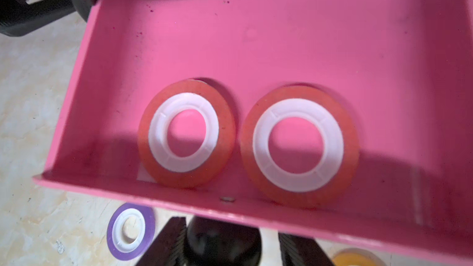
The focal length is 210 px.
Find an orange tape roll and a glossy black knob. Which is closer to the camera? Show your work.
Orange tape roll: pixel (179, 172), depth ≈ 10.7 cm
Glossy black knob: pixel (222, 245), depth ≈ 7.5 cm
Comparison: 7.5 < 10.7
Answer: glossy black knob
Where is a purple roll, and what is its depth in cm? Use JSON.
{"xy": [125, 249], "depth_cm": 22.5}
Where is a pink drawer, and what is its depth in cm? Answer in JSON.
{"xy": [387, 40], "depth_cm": 9.5}
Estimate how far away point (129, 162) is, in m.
0.12
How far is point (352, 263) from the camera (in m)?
0.18
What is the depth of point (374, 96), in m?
0.09
